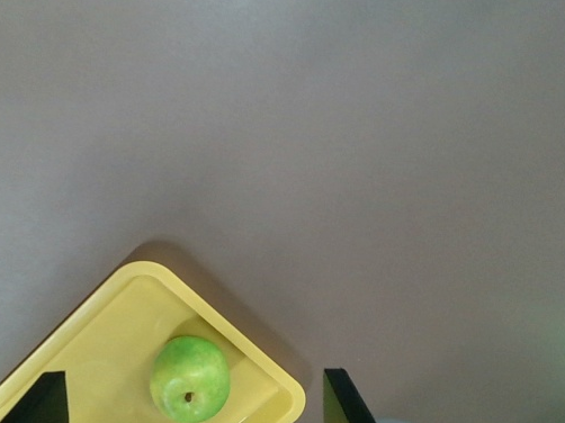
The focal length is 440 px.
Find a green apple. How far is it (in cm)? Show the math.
Pixel: (190, 372)
Endpoints: (150, 380), (230, 380)
Apparent size = 230 - 150 = 80 px
True size: about 7.8 cm
Distance = focal length * true size / apparent size = 440 * 7.8 / 80 = 42.9 cm
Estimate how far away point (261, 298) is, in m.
0.47
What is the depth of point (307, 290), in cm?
47.2
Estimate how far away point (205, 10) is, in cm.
38.0
